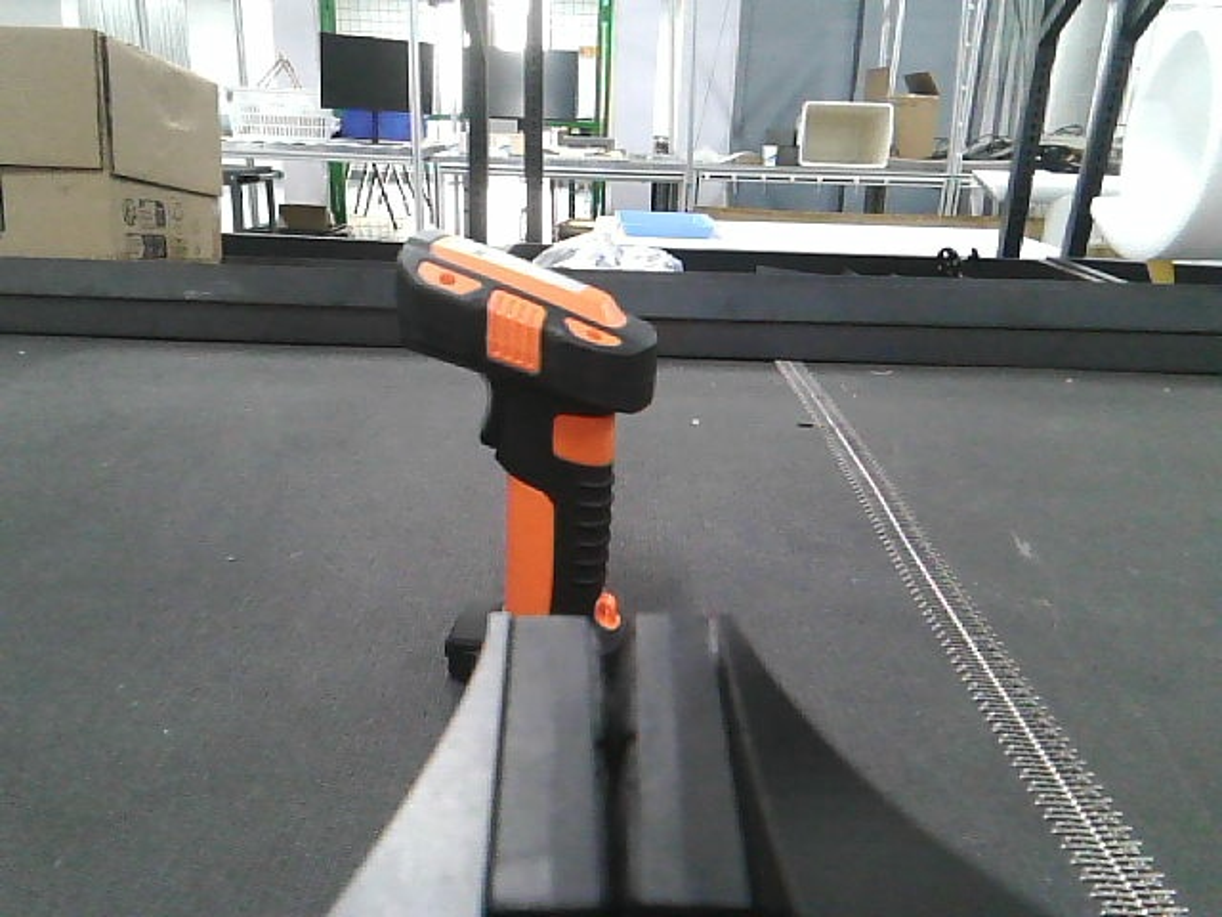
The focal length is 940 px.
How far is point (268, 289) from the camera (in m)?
0.945
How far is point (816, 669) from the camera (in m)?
0.432
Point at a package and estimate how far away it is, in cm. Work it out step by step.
Location: (58, 211)
Opposite edges: (109, 259), (111, 177)
Size in the image = sqrt((111 - 109)^2 + (259 - 177)^2) = 82 px
Actual size ≈ 8.2 cm
Distance = focal length * actual size / size in the image = 940 * 8.2 / 82 = 94.0 cm
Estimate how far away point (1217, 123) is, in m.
1.247
